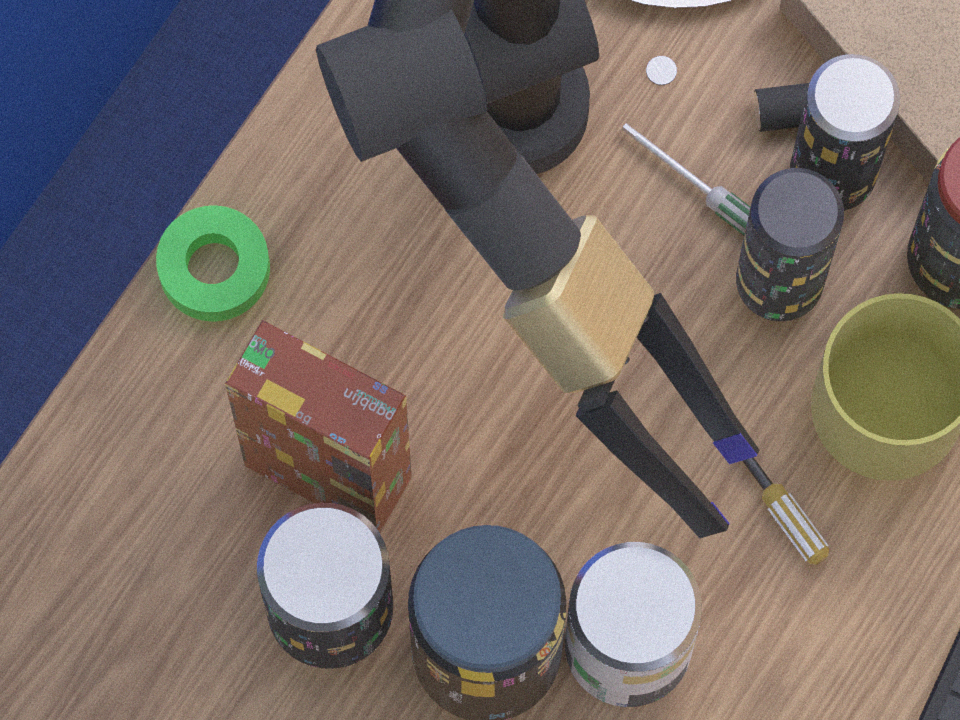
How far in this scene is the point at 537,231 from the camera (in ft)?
6.363

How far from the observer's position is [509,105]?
2176mm

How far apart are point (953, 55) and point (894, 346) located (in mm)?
179

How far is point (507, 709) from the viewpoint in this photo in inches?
83.26

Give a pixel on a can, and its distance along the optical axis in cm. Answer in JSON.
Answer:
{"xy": [632, 623], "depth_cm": 205.3}

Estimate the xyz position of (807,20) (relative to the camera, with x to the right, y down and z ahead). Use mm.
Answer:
(198, -206, 2243)

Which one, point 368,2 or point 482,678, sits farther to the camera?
point 368,2

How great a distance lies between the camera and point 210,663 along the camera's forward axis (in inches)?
84.99

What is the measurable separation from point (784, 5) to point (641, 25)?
8.8cm

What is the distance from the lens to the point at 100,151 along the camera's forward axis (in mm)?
3148

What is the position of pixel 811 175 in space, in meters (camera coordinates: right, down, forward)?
(0.188, -0.105, 2.102)

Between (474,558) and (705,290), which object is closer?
(474,558)

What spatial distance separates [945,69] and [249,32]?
3.537ft

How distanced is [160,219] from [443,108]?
125.9 centimetres

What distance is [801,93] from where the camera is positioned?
7.322ft

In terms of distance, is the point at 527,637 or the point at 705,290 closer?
the point at 527,637

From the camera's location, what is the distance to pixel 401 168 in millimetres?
2245

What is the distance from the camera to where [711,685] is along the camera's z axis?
2155mm
